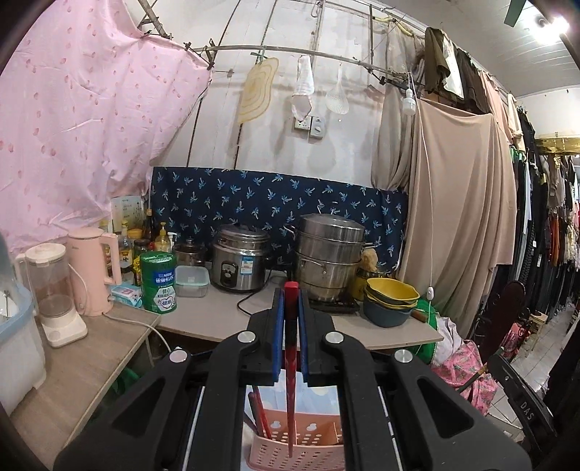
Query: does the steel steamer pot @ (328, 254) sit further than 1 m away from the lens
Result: no
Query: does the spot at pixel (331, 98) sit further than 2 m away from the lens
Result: no
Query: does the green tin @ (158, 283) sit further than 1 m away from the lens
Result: no
